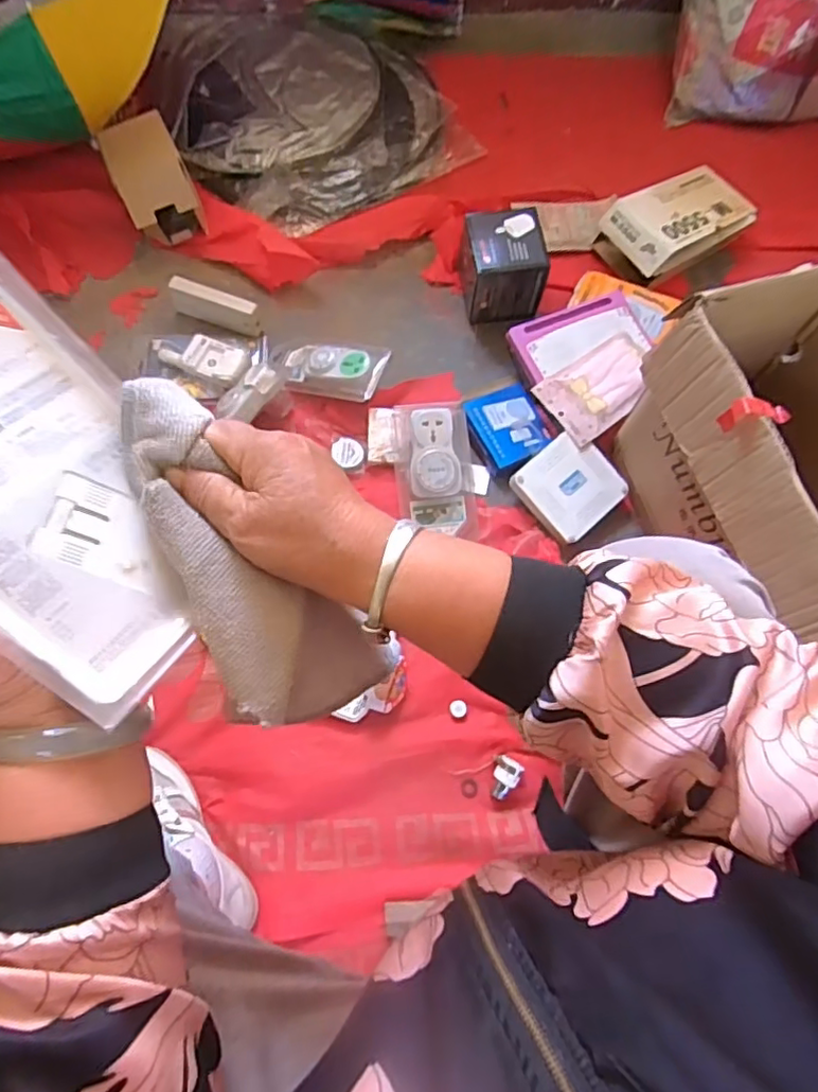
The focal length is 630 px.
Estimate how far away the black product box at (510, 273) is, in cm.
97.5
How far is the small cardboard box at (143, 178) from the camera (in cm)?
99.0
